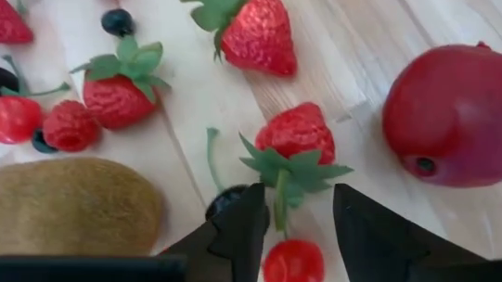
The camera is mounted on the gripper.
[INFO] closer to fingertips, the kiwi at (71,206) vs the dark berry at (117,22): the kiwi
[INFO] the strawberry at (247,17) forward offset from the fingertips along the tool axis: 3.4 cm
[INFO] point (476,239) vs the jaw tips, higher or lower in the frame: lower
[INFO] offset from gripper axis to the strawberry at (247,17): left: 2.0 cm, then up: 6.1 cm
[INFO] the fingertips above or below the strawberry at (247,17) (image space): below
